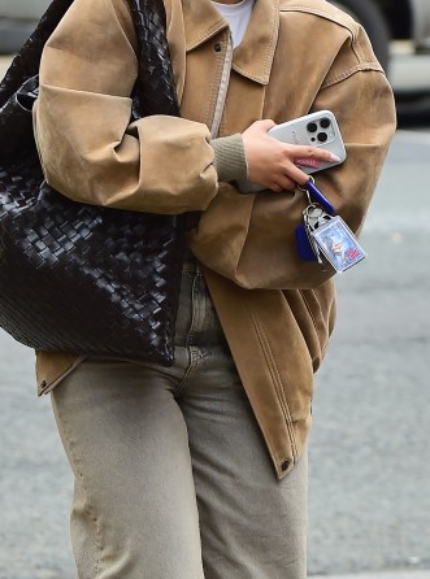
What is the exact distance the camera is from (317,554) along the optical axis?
38.4 feet

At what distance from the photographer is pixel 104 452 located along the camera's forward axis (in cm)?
685

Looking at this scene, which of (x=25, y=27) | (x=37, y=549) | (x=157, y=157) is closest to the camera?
(x=157, y=157)

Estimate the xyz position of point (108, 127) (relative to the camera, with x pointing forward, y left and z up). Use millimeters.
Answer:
(6571, 159, 241)

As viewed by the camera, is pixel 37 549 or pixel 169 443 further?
pixel 37 549

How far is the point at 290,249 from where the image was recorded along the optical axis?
22.5 ft

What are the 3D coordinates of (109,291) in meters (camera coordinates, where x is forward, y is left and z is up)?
(6.66, 0.16, 0.00)

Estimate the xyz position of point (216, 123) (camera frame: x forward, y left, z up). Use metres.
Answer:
(6.90, 0.00, 0.26)

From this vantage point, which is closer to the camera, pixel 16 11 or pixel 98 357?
pixel 98 357

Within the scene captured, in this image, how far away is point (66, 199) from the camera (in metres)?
6.76

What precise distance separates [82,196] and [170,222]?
185mm

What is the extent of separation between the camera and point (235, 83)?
691 cm

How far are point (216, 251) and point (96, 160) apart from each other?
36 cm

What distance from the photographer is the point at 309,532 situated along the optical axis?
12.0m

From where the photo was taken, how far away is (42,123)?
263 inches

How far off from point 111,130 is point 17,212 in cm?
29

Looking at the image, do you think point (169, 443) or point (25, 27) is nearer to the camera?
point (169, 443)

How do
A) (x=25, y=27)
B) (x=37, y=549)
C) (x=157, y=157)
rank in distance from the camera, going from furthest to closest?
(x=25, y=27)
(x=37, y=549)
(x=157, y=157)

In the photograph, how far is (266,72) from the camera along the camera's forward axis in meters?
6.88

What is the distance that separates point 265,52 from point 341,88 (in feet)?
0.48

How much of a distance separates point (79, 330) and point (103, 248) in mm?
139

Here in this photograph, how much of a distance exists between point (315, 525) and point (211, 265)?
5.42 metres

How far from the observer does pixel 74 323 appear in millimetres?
6749
